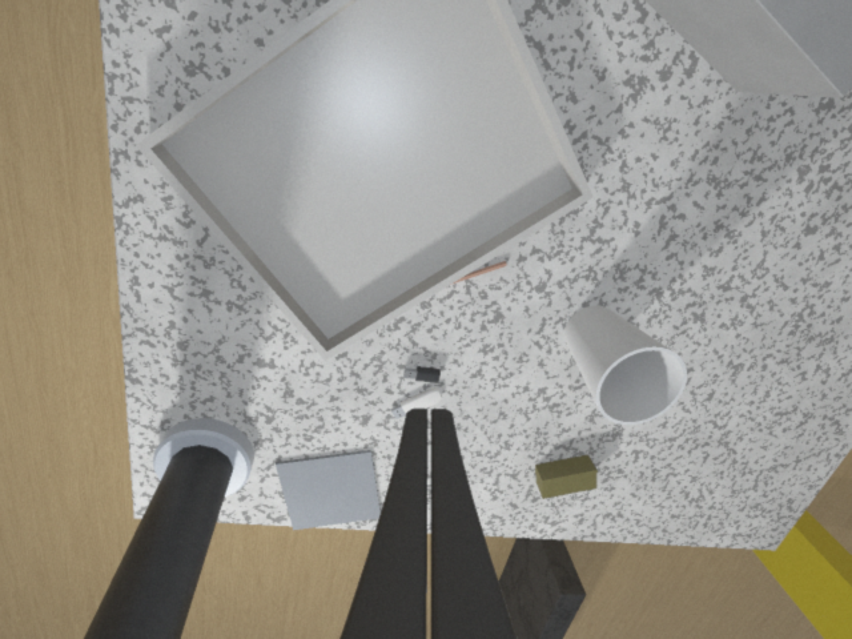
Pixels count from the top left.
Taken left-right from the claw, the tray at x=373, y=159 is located 0.04 m left.
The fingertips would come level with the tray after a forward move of 0.27 m.
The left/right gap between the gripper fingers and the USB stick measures 0.01 m left.
